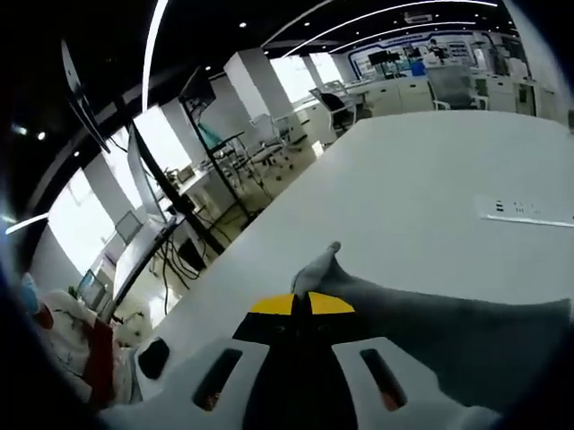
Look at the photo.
[INFO] the spot at pixel x=348, y=70 camera range: 5.53 m
[INFO] the table at x=421, y=197-the spot at pixel x=396, y=91 closer to camera: the table at x=421, y=197
[INFO] viewer distance to the towel at x=430, y=331: 0.11 m
[INFO] the spot at pixel x=258, y=124 or the spot at pixel x=274, y=106 farther away: the spot at pixel x=274, y=106
[INFO] depth reading for the spot at pixel x=412, y=69: 1.90 m
